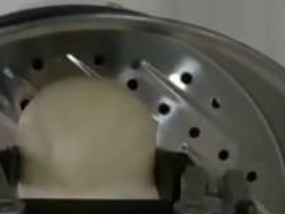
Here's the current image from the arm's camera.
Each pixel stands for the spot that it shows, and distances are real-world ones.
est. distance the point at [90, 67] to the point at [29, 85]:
4 centimeters
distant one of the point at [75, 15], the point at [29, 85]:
the point at [29, 85]
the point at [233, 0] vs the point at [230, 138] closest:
the point at [230, 138]
